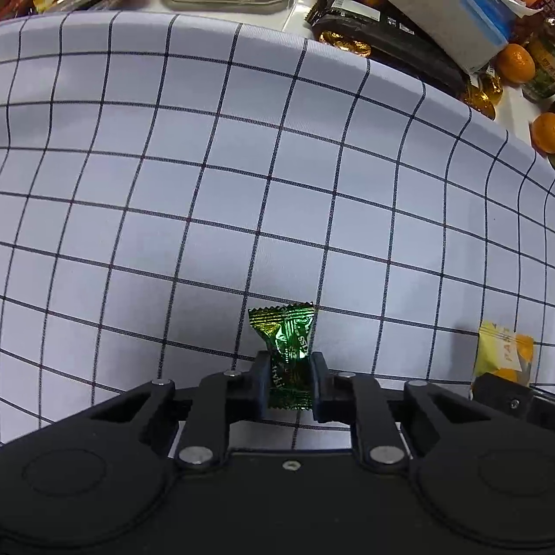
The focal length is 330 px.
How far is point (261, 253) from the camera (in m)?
0.186
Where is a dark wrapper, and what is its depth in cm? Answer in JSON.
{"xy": [283, 329], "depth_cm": 14.1}
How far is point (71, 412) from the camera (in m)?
0.156
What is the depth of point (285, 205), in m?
0.192
